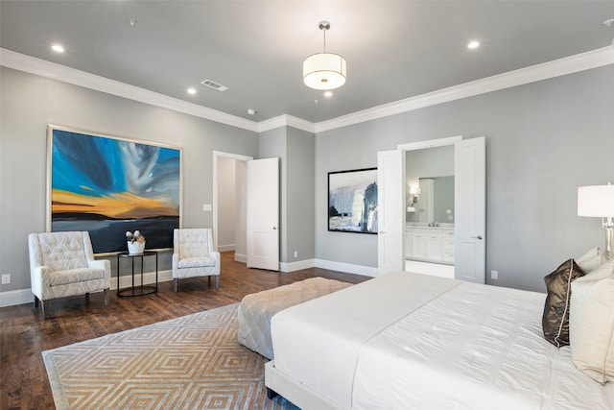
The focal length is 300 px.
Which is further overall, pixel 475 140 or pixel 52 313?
pixel 475 140

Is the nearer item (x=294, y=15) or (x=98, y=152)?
(x=294, y=15)

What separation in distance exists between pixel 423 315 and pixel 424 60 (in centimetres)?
316

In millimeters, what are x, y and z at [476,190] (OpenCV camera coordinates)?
(2366, -201, 4195)

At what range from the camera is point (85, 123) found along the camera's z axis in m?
4.19

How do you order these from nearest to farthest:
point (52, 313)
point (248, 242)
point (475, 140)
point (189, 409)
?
point (189, 409) < point (52, 313) < point (475, 140) < point (248, 242)

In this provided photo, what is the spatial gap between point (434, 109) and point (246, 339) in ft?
14.1

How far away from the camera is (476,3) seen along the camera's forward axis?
267 cm

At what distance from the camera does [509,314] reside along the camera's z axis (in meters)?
1.84

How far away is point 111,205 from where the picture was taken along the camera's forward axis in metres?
4.38

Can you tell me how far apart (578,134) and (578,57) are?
2.97 feet

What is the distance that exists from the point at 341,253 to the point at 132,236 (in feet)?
11.9

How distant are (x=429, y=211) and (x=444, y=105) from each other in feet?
11.5

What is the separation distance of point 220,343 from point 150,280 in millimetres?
2733

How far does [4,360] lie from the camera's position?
2379 mm

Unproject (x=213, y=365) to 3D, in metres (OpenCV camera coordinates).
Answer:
(-0.73, 1.24, 2.33)

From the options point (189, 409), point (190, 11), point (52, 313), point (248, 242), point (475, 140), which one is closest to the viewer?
point (189, 409)

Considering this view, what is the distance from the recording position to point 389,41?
3.27 metres

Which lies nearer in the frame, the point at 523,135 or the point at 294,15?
the point at 294,15

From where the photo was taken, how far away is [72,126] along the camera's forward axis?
4.08m

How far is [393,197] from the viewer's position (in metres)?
4.99

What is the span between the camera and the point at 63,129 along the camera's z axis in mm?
3963

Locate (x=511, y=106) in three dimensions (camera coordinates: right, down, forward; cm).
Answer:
(276, -133, 405)
